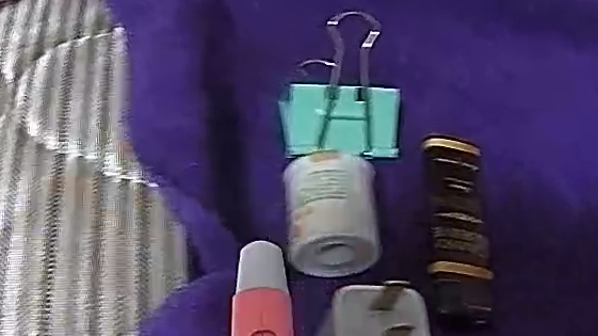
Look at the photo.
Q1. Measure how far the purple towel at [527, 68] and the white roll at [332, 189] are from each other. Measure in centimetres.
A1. 15.4 cm

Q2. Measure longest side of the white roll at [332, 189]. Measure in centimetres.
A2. 3.9 cm

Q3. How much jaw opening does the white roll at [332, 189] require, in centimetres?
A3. 2.7 cm

